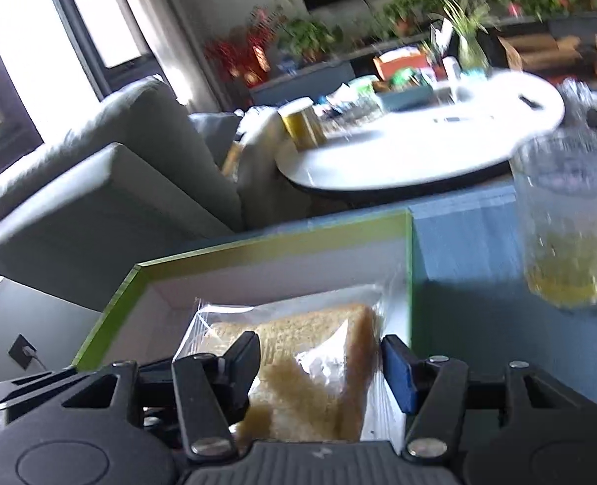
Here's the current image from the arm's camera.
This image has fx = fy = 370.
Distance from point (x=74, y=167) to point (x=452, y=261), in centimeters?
Close to 58.6 centimeters.
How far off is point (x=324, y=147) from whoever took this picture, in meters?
The camera is 0.868 meters from point (x=324, y=147).
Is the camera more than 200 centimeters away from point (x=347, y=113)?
No
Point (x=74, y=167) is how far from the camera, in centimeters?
About 53.5 centimeters from the camera.
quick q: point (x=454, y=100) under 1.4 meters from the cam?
Yes
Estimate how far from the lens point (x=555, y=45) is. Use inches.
It's roughly 61.6 inches from the lens.
